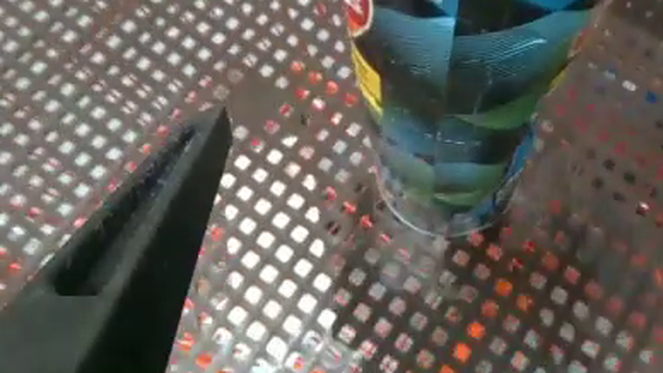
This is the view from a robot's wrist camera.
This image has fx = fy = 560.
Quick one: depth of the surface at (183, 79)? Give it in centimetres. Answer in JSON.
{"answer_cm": 27.9}
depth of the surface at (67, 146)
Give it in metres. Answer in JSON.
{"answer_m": 0.279}
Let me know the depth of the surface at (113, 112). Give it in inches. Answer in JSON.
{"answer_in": 11.0}
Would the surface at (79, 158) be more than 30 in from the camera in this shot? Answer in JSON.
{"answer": false}
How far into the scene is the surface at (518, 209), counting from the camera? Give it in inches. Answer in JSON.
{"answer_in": 9.5}
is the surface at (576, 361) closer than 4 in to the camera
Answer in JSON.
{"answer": false}
